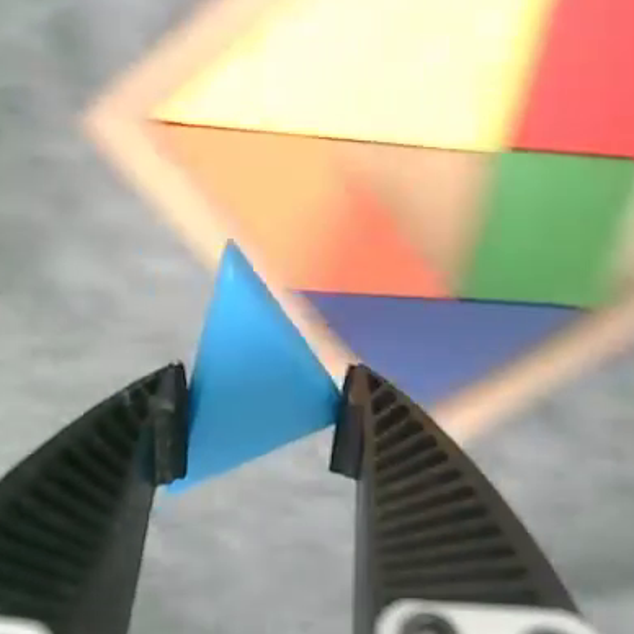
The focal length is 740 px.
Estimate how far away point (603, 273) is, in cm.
17.5
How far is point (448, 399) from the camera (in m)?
0.189
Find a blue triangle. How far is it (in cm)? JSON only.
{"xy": [433, 345], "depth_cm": 18.2}
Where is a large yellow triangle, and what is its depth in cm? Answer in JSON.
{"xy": [406, 43], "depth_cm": 15.1}
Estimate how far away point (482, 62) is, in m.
0.152
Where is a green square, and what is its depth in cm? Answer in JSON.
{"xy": [558, 206], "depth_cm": 16.7}
